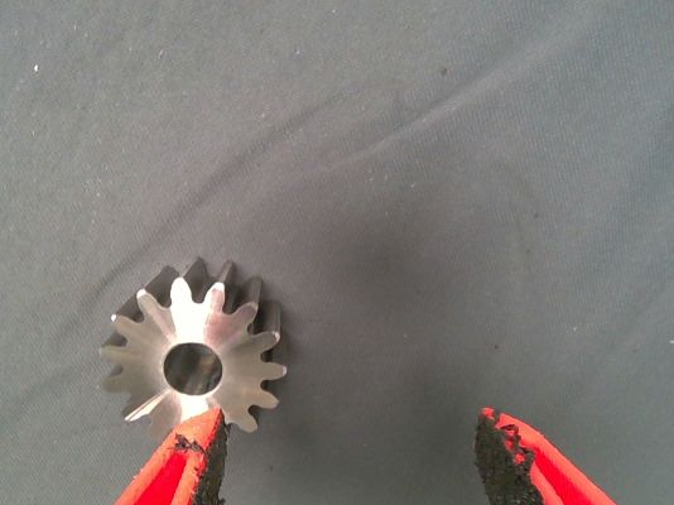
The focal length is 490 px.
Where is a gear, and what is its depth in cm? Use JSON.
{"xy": [189, 356], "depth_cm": 13.8}
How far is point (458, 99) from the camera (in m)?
0.140
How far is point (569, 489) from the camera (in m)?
0.071
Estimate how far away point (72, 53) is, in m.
0.131
